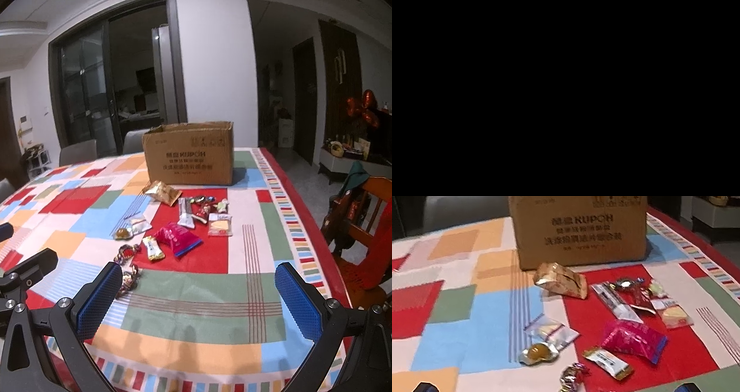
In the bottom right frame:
> Which is closer to the camera if you compare the small white-and-gold wrapped bar @ column 607, row 362 and the yellow wafer @ column 675, row 316?
the small white-and-gold wrapped bar
> Between the round amber sweet @ column 537, row 354 and the long white stick wrapper @ column 616, row 302, which is further from where the shot was taken?
the long white stick wrapper
> Hey, how wide's the tan-and-gold pastry packet @ column 562, row 280?
~4 centimeters
